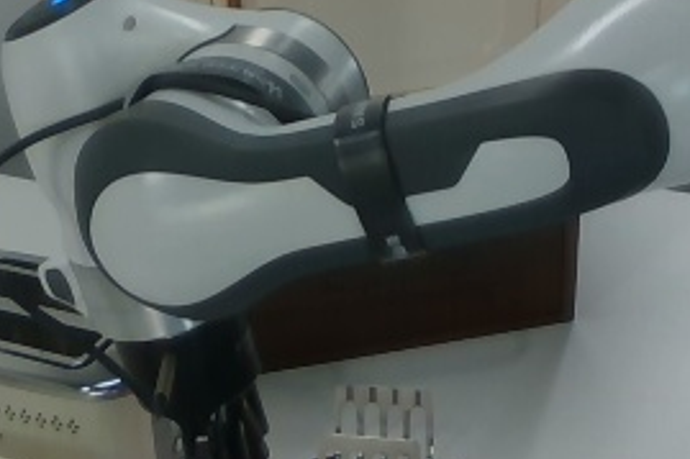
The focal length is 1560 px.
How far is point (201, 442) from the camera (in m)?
0.857
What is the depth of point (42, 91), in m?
0.755
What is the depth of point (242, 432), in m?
0.871
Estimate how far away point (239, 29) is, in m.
0.738
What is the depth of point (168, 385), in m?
0.840
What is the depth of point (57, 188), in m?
0.784
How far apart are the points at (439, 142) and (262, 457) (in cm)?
36.2
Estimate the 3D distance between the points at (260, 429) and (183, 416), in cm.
8.7
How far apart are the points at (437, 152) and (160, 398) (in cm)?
27.9
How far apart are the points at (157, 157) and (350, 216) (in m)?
0.085
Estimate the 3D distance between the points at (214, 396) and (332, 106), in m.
0.190
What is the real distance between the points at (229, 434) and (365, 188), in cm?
27.1
